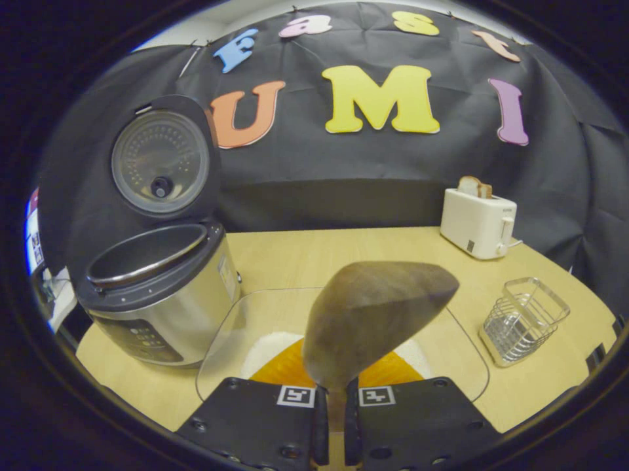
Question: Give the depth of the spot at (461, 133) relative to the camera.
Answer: 47.4 cm

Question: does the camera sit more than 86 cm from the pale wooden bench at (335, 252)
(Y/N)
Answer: N

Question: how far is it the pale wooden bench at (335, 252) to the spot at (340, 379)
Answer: 45.1 cm

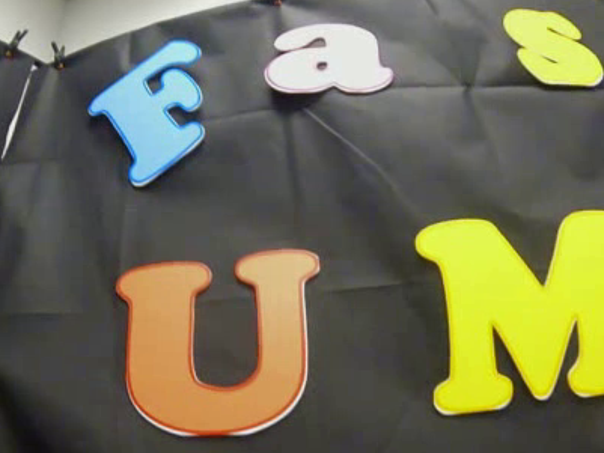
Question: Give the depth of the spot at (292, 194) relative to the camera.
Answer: 76.5 cm

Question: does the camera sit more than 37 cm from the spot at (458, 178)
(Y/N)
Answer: Y

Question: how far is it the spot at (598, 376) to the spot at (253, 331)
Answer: 50.3 cm

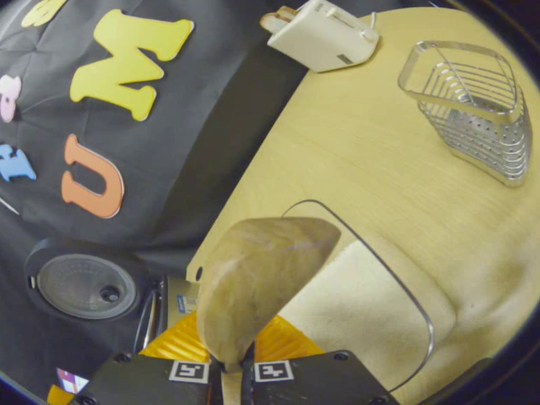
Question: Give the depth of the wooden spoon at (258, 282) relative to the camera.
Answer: 7.1 cm

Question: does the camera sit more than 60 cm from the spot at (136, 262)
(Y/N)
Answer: N

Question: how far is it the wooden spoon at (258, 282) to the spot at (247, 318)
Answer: 1.8 cm

